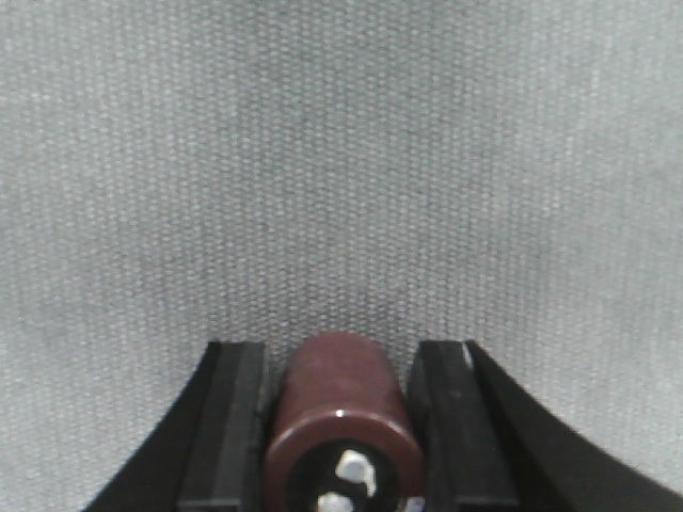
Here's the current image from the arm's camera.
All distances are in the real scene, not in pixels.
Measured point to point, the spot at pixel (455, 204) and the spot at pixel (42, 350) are 108 mm apart.
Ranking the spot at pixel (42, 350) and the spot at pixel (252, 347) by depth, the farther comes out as the spot at pixel (42, 350).
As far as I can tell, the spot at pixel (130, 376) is 134 mm from the camera.
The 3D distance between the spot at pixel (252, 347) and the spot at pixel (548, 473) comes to 59 mm.
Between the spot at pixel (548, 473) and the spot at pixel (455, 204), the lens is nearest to the spot at pixel (548, 473).
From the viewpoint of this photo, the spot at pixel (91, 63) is 120 mm away.
